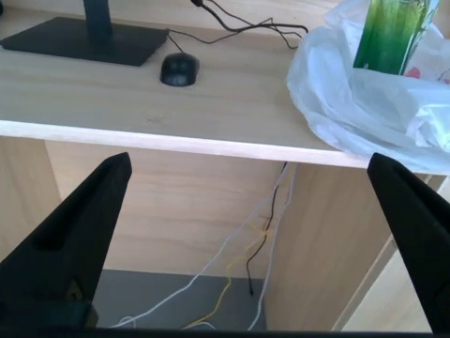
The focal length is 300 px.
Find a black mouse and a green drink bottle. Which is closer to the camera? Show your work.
Black mouse: pixel (179, 69), depth ≈ 39.9 cm
Green drink bottle: pixel (395, 34), depth ≈ 31.8 cm
Compare the depths: 31.8 < 39.9
Closer: green drink bottle
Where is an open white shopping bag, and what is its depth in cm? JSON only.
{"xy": [398, 103], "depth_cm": 25.0}
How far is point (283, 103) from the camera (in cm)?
38.8
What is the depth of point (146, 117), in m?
0.33
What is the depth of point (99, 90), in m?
0.36
